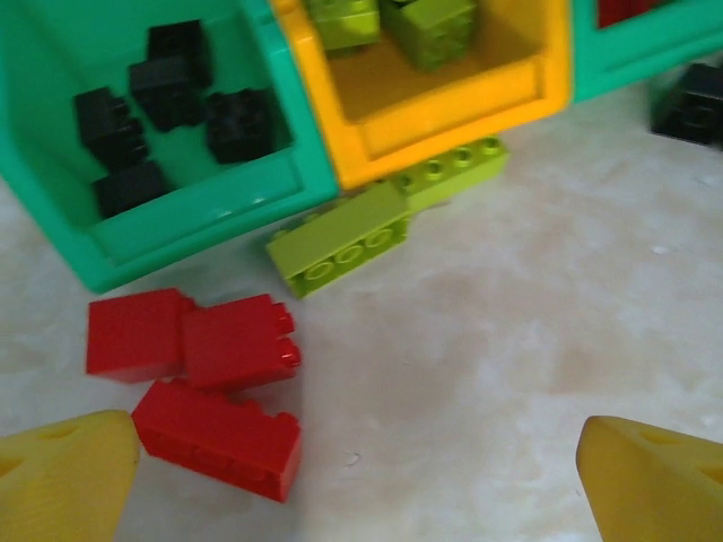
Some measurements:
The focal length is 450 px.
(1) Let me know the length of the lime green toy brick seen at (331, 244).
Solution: 6.3 cm
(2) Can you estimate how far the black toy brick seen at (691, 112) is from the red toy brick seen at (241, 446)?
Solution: 26.4 cm
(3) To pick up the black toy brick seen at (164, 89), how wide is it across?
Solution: 3.2 cm
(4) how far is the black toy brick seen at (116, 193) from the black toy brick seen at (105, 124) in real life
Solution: 4.2 cm
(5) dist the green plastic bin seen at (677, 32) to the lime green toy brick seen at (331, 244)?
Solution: 20.0 cm
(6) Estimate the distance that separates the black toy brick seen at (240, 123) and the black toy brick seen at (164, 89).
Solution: 4.3 cm
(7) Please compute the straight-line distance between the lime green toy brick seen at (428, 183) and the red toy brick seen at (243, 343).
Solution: 11.4 cm
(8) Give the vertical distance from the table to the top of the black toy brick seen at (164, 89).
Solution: 3.5 cm
